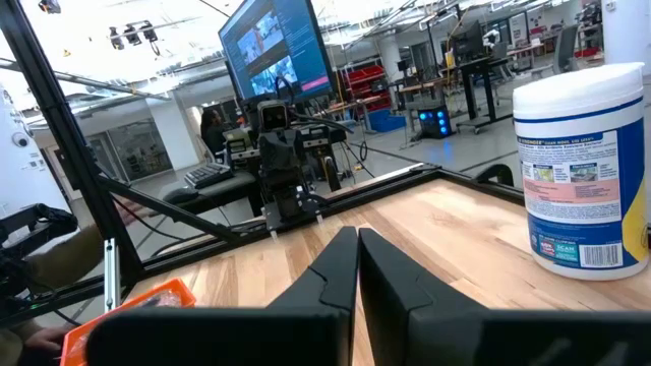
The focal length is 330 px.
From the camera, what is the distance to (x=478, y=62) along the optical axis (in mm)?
4409

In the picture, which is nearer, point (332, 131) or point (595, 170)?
point (595, 170)

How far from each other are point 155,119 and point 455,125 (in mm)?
4622

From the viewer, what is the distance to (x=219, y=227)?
28.76 inches

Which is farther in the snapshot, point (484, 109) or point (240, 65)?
point (484, 109)

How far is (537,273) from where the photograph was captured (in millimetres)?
387

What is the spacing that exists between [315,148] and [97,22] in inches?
219.65

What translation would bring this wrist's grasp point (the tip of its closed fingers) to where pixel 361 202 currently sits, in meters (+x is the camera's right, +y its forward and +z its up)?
(0.075, 0.676, -0.023)

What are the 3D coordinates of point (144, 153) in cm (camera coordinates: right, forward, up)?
(-278.1, 505.2, 49.7)

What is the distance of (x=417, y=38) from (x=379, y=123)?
1.56m

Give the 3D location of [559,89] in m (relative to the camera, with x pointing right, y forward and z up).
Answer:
(0.223, 0.311, 0.091)

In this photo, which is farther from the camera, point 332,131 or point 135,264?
point 135,264

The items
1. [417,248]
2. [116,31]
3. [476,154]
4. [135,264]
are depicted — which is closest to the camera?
[417,248]

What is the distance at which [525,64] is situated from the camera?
518.7 cm

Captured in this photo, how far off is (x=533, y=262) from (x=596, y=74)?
0.22 m

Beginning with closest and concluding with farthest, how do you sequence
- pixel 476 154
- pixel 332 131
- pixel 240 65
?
pixel 332 131
pixel 240 65
pixel 476 154

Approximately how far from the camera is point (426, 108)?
4.92 metres

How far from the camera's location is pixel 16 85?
11.565 ft

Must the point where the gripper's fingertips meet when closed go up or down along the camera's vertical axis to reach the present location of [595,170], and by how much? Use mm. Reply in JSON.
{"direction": "up", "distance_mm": 33}

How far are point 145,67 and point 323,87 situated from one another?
4897 mm

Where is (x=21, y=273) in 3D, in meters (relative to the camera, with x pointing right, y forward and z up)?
(-0.631, 0.680, -0.184)

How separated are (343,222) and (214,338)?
26.79 inches

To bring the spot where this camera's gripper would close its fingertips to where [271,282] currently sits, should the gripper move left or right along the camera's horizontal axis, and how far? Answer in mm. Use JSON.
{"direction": "left", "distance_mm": 101}

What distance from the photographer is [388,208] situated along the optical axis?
2.332ft

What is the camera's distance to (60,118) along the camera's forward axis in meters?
0.61

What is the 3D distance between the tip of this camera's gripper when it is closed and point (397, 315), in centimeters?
4.5

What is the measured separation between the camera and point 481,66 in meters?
4.46
